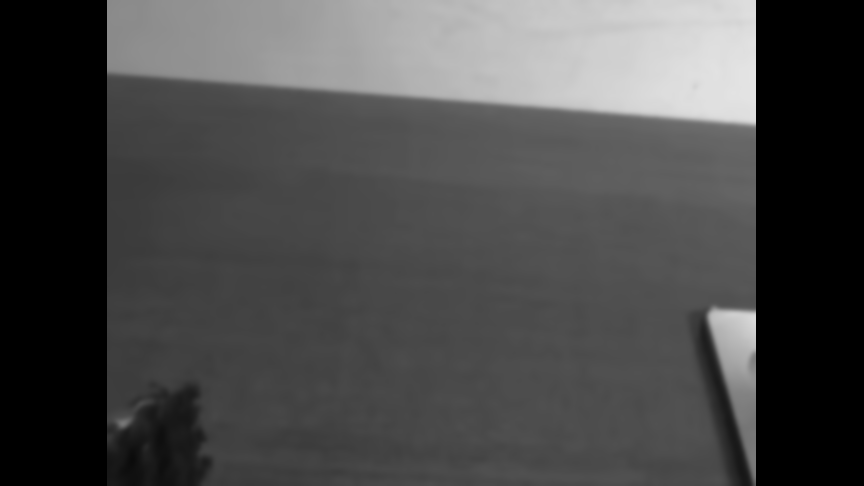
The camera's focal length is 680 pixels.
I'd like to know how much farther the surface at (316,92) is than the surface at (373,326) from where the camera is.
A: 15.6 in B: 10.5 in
B
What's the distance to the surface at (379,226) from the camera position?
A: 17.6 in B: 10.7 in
A
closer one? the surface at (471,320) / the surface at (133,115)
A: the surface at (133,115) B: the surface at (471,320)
B
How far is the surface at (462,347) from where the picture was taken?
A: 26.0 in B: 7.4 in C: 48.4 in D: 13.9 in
D
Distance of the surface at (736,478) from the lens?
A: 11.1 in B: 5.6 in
A
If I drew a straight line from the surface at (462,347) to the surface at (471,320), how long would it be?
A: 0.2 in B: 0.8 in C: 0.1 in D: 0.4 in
B
